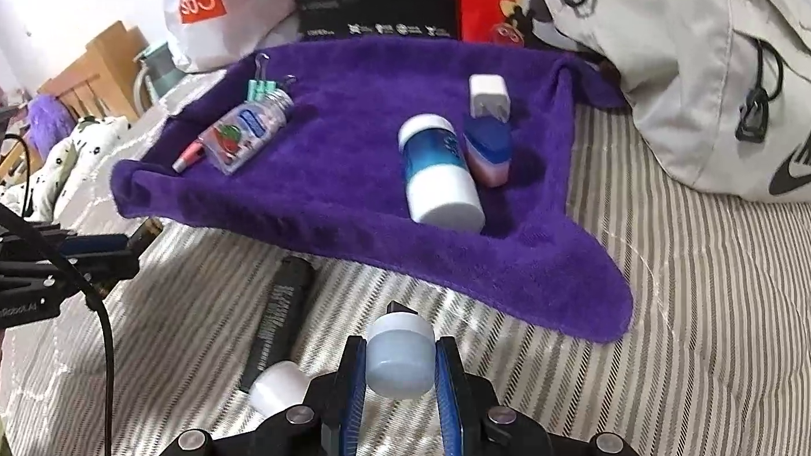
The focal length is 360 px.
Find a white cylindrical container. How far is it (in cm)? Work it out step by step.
Position in the image: (440, 184)
Edge pixels: (406, 186), (466, 167)
Apparent size = sqrt((466 - 406)^2 + (186 - 167)^2) = 63 px
Physical size: about 3.2 cm
Distance = focal length * physical size / apparent size = 360 * 3.2 / 63 = 18.3 cm
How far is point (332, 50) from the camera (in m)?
0.306
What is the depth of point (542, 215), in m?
0.156
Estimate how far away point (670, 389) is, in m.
0.130
